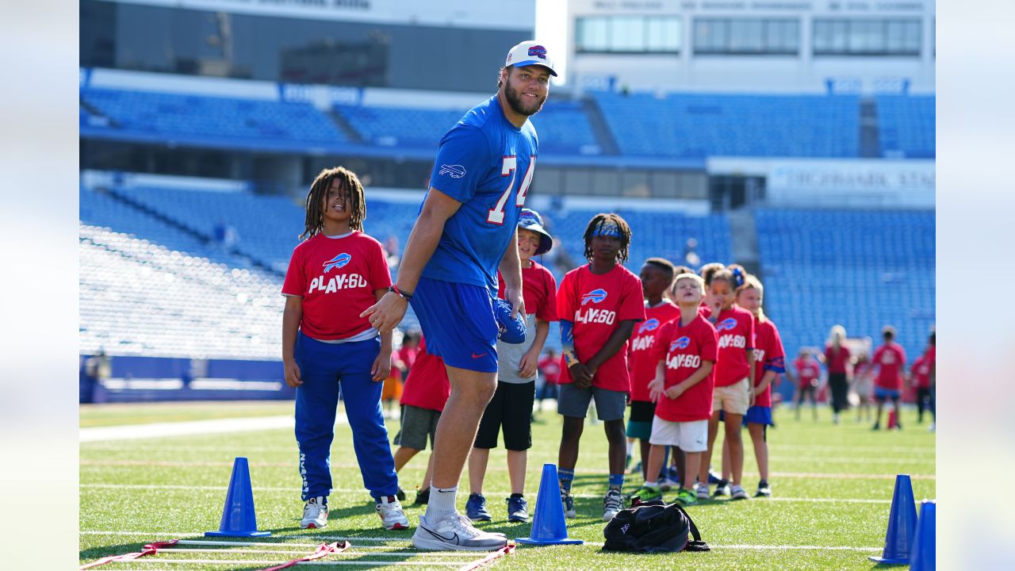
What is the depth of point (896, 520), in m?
9.98
